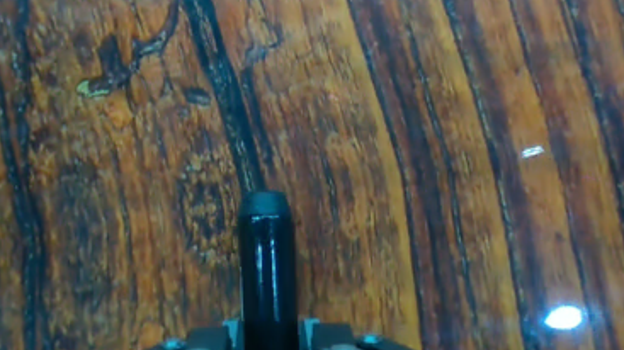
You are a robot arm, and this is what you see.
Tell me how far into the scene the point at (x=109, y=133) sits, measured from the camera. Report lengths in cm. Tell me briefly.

Measured from the camera, the point at (x=109, y=133) is 28.3 centimeters away.

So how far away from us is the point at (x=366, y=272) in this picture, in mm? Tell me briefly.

Measured from the camera, the point at (x=366, y=272) is 285 millimeters away.

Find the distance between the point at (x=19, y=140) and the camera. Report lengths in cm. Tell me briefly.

In this image, the depth of the point at (x=19, y=140) is roughly 28.0 centimeters.

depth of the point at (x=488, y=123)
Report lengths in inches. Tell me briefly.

From where the picture was taken, the point at (x=488, y=123) is about 11.7 inches away.

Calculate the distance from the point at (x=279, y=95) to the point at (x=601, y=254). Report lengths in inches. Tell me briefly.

The real-world distance between the point at (x=279, y=95) and the point at (x=601, y=254) is approximately 5.2 inches.

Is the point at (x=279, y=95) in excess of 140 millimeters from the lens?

Yep

